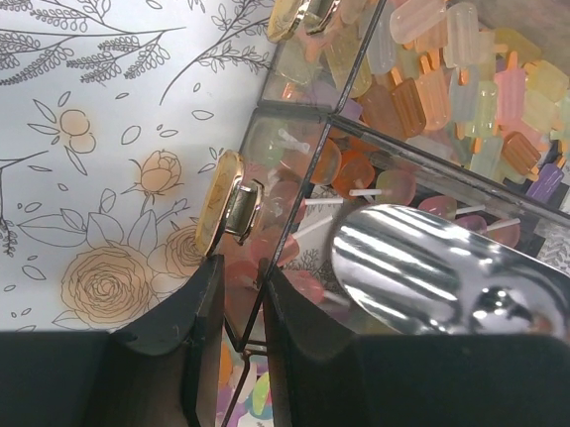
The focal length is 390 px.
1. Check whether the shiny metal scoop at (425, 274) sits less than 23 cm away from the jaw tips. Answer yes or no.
Yes
